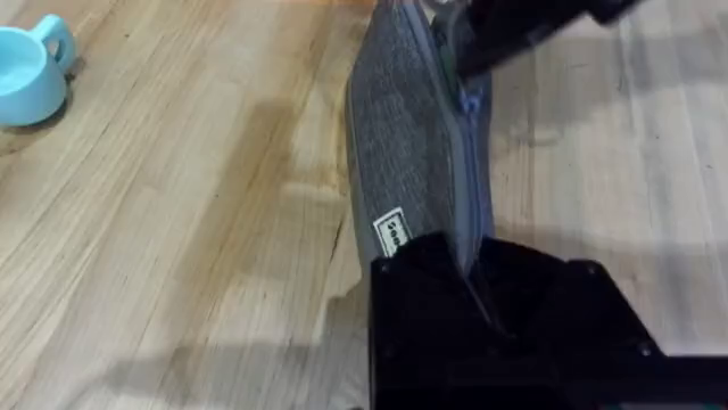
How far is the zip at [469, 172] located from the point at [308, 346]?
13.5 cm
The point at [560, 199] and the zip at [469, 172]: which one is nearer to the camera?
the zip at [469, 172]
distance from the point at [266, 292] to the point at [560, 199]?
22.4 cm
